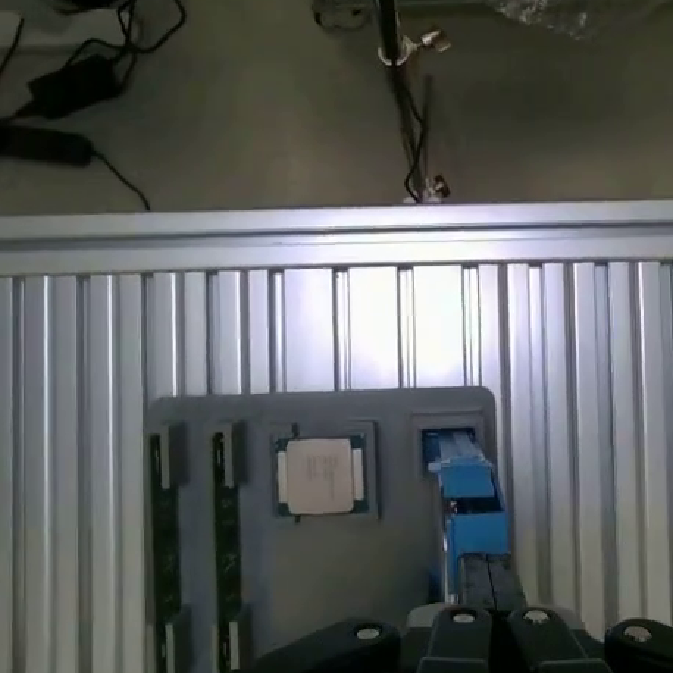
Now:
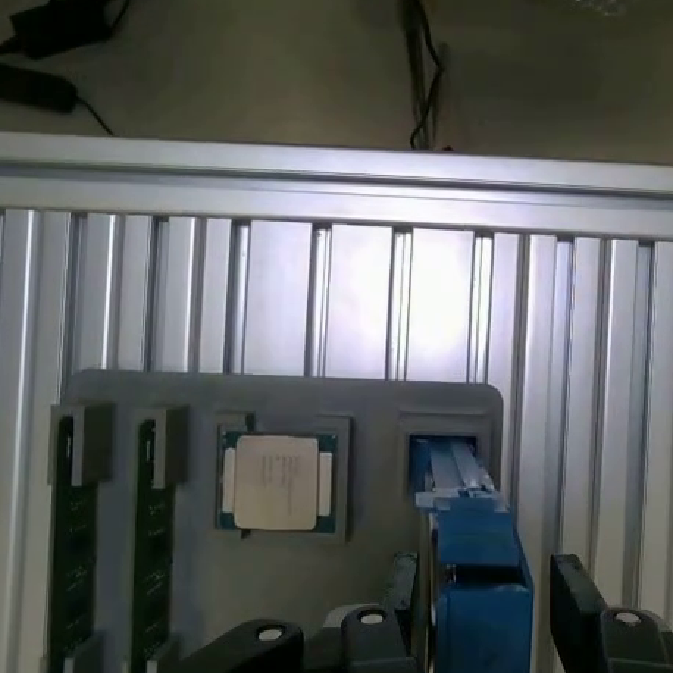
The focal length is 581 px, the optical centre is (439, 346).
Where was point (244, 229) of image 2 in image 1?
[278, 277]
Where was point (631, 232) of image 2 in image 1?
[586, 257]
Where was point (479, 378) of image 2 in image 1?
[475, 381]
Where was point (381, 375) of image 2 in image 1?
[395, 385]
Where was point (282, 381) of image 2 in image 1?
[317, 396]
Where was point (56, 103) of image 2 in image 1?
[74, 158]
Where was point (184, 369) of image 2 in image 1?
[239, 392]
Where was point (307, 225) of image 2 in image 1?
[328, 270]
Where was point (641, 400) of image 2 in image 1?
[606, 390]
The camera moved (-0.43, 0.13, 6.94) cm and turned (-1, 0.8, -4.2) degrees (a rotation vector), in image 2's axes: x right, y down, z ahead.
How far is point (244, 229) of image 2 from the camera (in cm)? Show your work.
Same point in image 1: (278, 277)
Lens distortion: small
Corrected for the turn = (278, 277) rotated by (1, -0.8, 4.2) degrees = (275, 254)
Shift in x = 275 - 244 = 31 px
Pixels from centre = 275 - 439 = -164 px
Depth = (focal length * move right - pixels from centre * move ahead) / shift = (581 * (-0.43) - (-164) * 6.94) / 31 = (-249.83 - (-1138.16)) / 31 = 888.33 / 31 = 28.7 cm
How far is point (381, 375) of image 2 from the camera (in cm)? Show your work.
Same point in image 1: (395, 385)
Lens distortion: small
Corrected for the turn = (395, 385) rotated by (1, -0.8, 4.2) degrees = (385, 371)
Shift in x = 385 - 381 = 4 px, too small to triangulate
Estimated depth ≈ 28.0 cm
